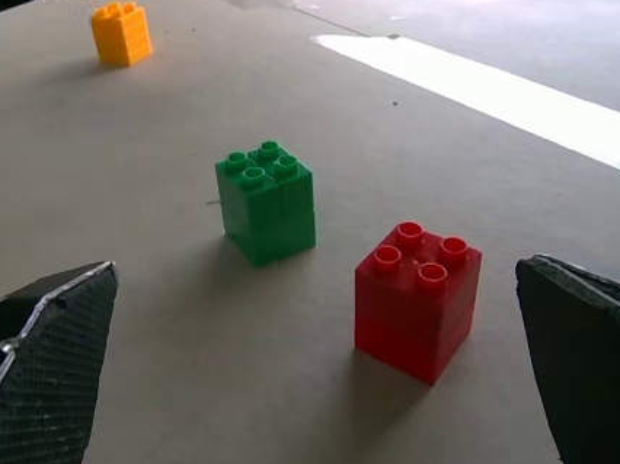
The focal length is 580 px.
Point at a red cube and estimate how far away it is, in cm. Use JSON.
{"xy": [416, 298], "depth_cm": 17.4}
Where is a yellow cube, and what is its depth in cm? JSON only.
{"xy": [120, 32], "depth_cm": 43.5}
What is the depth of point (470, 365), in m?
0.191
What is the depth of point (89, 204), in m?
0.290
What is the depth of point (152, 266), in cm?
24.7
